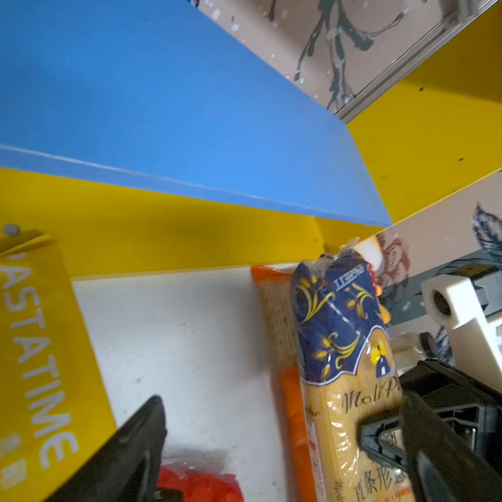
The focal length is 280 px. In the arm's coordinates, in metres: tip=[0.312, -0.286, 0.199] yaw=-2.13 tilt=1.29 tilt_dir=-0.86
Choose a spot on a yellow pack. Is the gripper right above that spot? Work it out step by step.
Yellow pack: pixel (3, 372)
Going straight down, the gripper lands at: (206, 426)
Offset right in the picture ≈ -0.065 m
Offset up in the picture ≈ 0.029 m
Picture right, in the arm's axes = (cos(yaw), sin(yaw)) = (cos(-2.13), sin(-2.13)) = (-0.531, -0.848)
Picture up, in the arm's axes = (-sin(yaw), cos(yaw)) = (0.848, -0.531)
Move = offset right · picture right + offset up · picture up = -0.065 · (-0.531, -0.848) + 0.029 · (0.848, -0.531) = (0.059, 0.040) m
Target = tip + move = (0.312, -0.286) + (0.059, 0.040) = (0.371, -0.246) m
Distance to move = √(0.059² + 0.040²) = 0.071 m
Lined up (within 0.02 m)? 0.071 ≥ 0.02, so no
